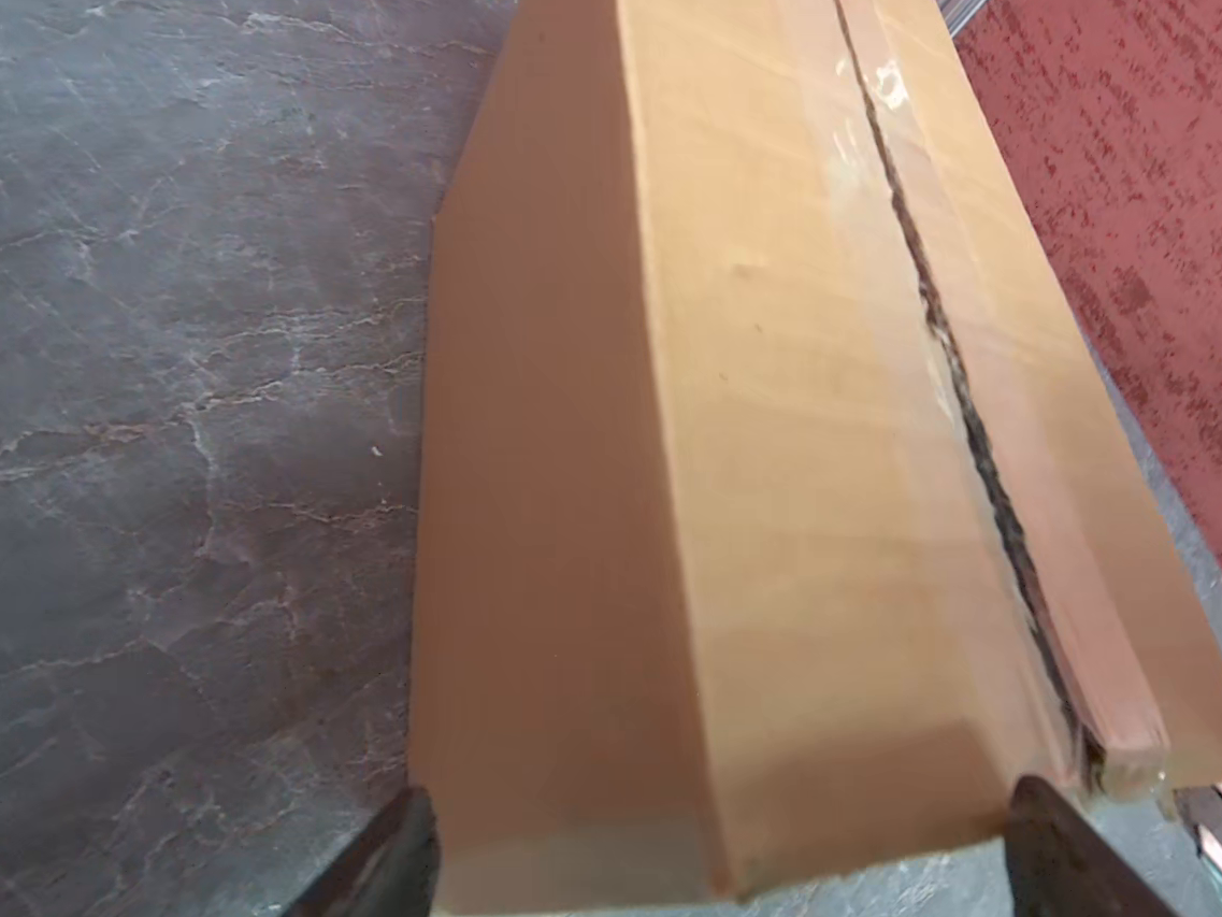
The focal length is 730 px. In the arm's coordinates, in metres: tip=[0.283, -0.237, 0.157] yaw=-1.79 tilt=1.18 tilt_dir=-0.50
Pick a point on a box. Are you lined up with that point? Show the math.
Box: pixel (804, 588)
Going straight down, the gripper lands at: (715, 827)
Error right in the image ≈ 0.004 m
Error up in the image ≈ 0.025 m
Image right, in the arm's axes = (cos(yaw), sin(yaw)) = (cos(-1.79), sin(-1.79)) = (-0.217, -0.976)
Image up, in the arm's axes = (-sin(yaw), cos(yaw)) = (0.976, -0.217)
Move = error right · image right + error up · image up = 0.004 · (-0.217, -0.976) + 0.025 · (0.976, -0.217) = (0.024, -0.009) m
Goal = tip + move = (0.283, -0.237) + (0.024, -0.009) = (0.307, -0.246) m
Distance to move = √(0.024² + (-0.009)²) = 0.026 m
Lined up (within 0.02 m)? 0.026 ≥ 0.02, so no
